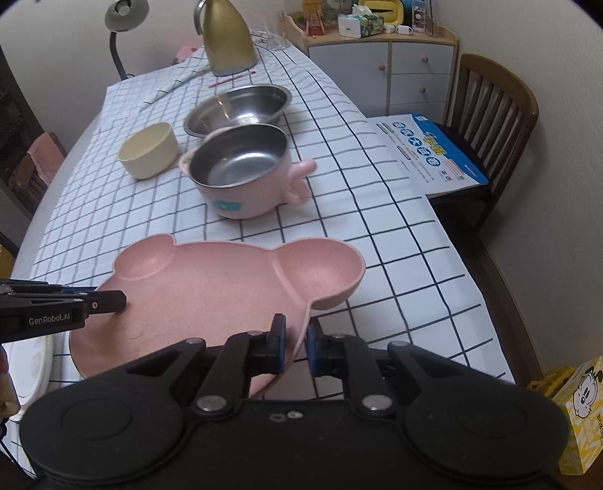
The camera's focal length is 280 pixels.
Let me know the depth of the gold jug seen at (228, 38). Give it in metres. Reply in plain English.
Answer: From where the picture was taken, the gold jug seen at (228, 38) is about 0.581 metres away.
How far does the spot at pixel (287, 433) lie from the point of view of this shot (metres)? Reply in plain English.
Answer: From where the picture was taken, the spot at pixel (287, 433) is about 0.048 metres away.
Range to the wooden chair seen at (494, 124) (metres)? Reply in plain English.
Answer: Looking through the camera, the wooden chair seen at (494, 124) is about 0.709 metres away.
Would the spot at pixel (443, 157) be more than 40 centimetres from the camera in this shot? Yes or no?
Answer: Yes
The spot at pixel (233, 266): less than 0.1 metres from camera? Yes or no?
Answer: No
